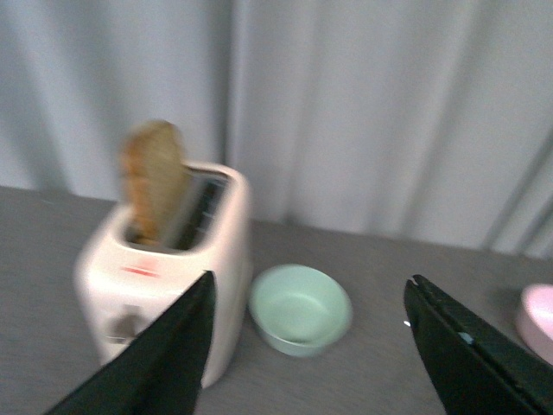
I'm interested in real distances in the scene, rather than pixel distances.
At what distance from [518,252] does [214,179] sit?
55.8 centimetres

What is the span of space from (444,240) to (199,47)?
50.6 cm

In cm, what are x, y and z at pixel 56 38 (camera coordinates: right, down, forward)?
(-29.1, -23.1, 45.3)

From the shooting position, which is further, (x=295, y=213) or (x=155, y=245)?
(x=295, y=213)

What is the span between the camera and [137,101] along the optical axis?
51.2 centimetres

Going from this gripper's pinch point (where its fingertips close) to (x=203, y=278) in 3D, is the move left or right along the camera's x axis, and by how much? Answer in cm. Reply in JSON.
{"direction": "left", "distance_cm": 2.9}

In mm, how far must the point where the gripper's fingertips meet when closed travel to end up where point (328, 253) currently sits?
475

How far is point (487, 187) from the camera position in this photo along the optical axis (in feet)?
1.75

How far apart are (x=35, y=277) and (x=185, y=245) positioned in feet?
0.94

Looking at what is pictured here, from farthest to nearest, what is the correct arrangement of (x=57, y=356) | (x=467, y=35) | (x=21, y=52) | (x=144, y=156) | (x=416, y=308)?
(x=21, y=52)
(x=467, y=35)
(x=57, y=356)
(x=144, y=156)
(x=416, y=308)

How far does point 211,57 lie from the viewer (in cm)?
45.1

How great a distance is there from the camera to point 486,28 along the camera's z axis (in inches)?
16.00

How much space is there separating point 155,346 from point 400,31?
45.8cm

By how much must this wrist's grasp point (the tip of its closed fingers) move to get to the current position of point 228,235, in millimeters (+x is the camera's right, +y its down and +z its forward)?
(-55, 1, 233)

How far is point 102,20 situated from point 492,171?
1.951 feet

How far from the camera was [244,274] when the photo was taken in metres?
0.44

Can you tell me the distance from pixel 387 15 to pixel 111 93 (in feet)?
1.32

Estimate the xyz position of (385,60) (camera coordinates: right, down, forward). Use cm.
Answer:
(13.9, -19.1, 43.3)

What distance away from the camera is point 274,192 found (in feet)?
1.92

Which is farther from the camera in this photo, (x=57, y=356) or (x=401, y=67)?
(x=401, y=67)

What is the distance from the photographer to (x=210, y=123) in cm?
50.6

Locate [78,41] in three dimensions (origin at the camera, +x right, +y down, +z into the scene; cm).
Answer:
(-26.8, -23.2, 46.3)

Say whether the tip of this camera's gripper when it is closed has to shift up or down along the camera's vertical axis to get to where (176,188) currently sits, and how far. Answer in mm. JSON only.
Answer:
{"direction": "up", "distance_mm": 47}

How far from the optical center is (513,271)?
580mm

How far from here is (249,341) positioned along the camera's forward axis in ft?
1.38

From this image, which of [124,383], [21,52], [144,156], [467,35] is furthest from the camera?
[21,52]

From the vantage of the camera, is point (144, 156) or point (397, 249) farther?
point (397, 249)
